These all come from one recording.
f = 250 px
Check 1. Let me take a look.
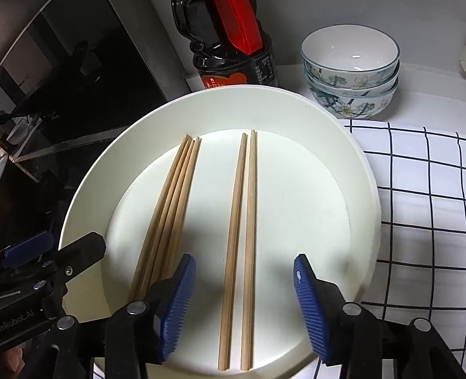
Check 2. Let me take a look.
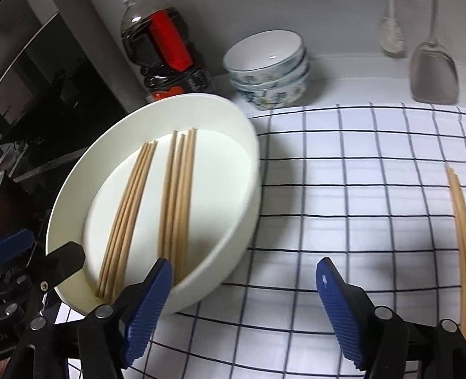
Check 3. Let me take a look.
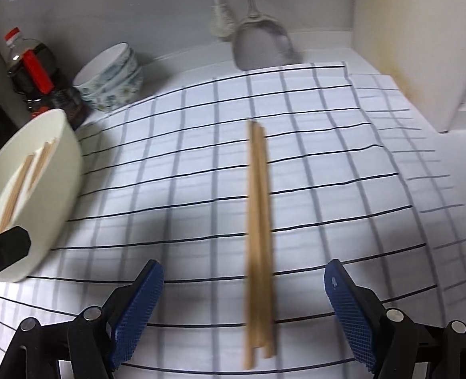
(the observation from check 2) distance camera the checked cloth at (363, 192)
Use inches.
Somewhere near 9.4 inches.
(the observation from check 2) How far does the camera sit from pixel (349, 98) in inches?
Somewhere near 13.1 inches.
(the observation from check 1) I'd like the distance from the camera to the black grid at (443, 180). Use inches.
Close to 7.6 inches.
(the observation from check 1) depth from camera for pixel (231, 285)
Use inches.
7.4 inches, roughly.
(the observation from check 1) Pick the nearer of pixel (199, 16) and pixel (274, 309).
Looks like pixel (274, 309).
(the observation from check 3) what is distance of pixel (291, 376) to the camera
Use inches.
It's roughly 5.2 inches from the lens.
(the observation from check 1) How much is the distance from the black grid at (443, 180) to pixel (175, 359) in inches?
Around 12.5 inches.
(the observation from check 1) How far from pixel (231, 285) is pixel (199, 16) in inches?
~10.4 inches
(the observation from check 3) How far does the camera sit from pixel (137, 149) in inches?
Estimated at 12.2 inches.
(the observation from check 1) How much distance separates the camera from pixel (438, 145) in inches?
Around 8.0 inches.
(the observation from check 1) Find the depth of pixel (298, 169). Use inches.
Roughly 9.2 inches.
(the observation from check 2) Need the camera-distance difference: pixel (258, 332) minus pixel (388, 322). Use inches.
5.2 inches more distance.
